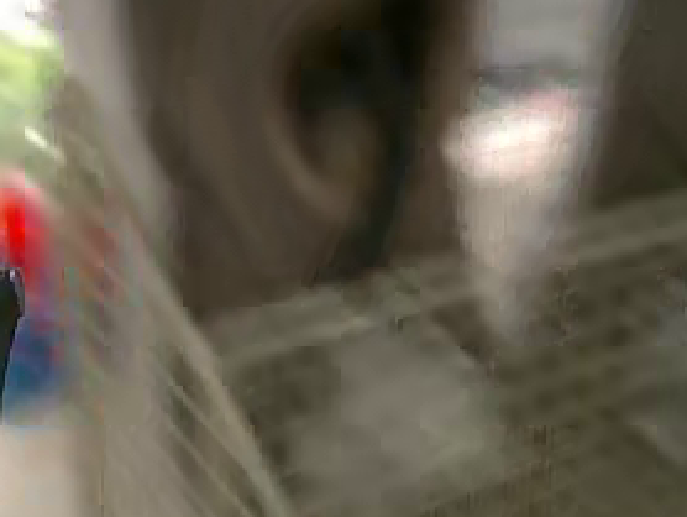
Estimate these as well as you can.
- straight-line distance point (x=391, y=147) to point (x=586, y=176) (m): 0.087
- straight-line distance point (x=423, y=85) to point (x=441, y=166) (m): 0.020
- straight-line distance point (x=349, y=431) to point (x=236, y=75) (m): 0.087
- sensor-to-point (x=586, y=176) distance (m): 0.269
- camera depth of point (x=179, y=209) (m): 0.182
